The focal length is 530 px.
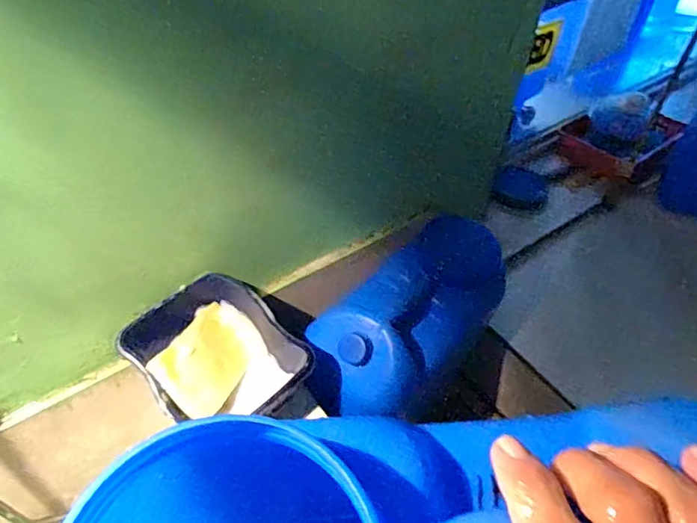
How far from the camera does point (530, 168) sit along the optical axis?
4.433 ft

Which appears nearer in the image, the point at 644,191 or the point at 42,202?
the point at 42,202

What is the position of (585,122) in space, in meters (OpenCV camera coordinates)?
(0.586, -0.342, 1.316)

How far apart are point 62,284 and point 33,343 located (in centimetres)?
8.1

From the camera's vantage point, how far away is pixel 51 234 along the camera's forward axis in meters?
0.574

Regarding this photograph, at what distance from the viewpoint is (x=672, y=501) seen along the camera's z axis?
0.554 ft

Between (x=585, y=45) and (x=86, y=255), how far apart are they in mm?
1107

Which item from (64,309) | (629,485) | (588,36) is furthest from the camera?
(588,36)

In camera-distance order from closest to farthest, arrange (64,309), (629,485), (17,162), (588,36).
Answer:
1. (629,485)
2. (17,162)
3. (64,309)
4. (588,36)

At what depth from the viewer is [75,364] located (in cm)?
67.4

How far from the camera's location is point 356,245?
2.821 ft

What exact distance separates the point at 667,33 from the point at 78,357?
1915mm

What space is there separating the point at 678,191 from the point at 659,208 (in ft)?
0.166

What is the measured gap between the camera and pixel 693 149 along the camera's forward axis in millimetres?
1125

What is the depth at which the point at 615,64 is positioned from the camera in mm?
1373

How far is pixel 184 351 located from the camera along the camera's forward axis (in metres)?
0.629

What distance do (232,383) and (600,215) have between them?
2.897ft

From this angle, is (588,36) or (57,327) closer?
(57,327)

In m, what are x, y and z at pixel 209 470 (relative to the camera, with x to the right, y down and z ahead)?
(-0.055, 0.083, 0.211)

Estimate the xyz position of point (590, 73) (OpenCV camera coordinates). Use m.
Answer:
(0.585, -0.455, 1.289)

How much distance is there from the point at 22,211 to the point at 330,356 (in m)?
0.374

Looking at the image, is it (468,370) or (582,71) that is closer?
(468,370)

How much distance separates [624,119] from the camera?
4.094 ft
